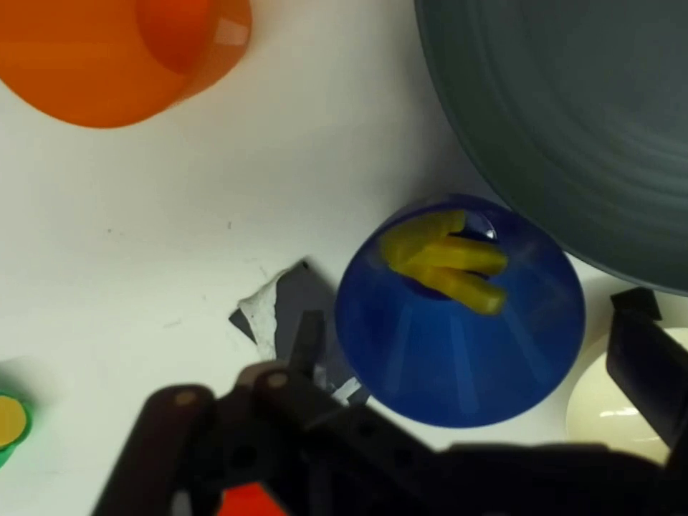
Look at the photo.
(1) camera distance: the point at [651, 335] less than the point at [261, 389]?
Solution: No.
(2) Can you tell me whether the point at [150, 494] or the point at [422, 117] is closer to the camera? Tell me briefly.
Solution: Looks like the point at [150, 494].
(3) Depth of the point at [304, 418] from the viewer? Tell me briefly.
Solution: The point at [304, 418] sits about 0.097 m away.
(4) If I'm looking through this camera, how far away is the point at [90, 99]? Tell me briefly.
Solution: Around 0.180 m.
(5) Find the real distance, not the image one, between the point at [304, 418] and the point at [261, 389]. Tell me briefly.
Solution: The distance is about 0.018 m.
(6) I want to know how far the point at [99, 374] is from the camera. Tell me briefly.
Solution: It's 0.287 m away.
